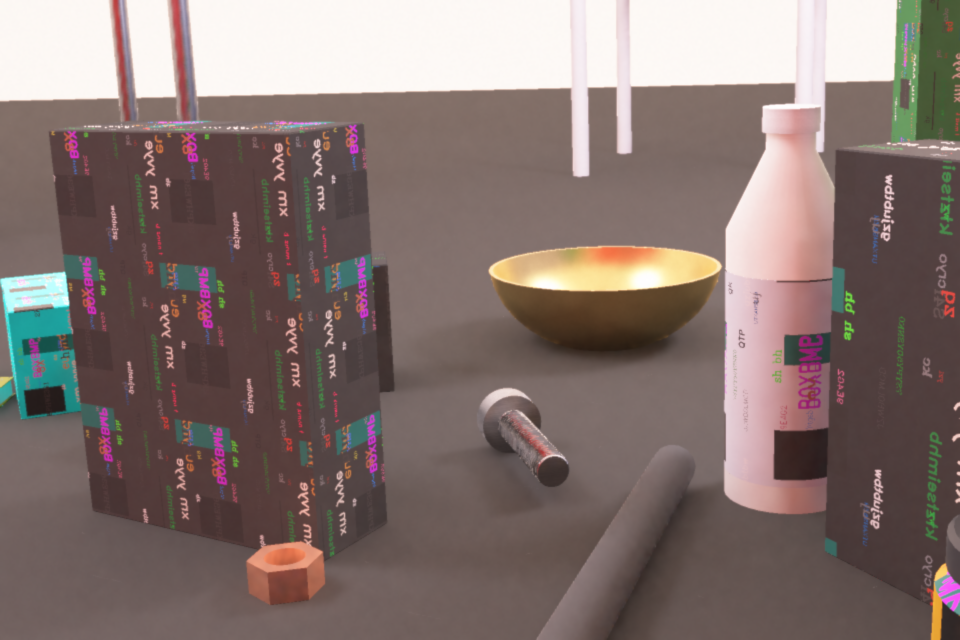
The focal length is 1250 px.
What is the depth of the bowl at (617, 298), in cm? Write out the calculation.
True size ≈ 16.8 cm
Edge pixels: (500, 298), (708, 298)
Size in the image = 708 − 500 = 208 px
Distance = focal length × true size ÷ size in the image = 1250 × 16.8 ÷ 208 = 101.0 cm
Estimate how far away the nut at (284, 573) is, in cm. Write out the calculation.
True size ≈ 3.6 cm
Edge pixels: (248, 578), (323, 568)
Size in the image = √((323 − 248)² + (578 − 568)²) = 76 px
Distance = focal length × true size ÷ size in the image = 1250 × 3.6 ÷ 76 = 59.2 cm
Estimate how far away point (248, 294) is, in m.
0.624
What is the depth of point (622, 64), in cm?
251.3
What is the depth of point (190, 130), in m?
0.627
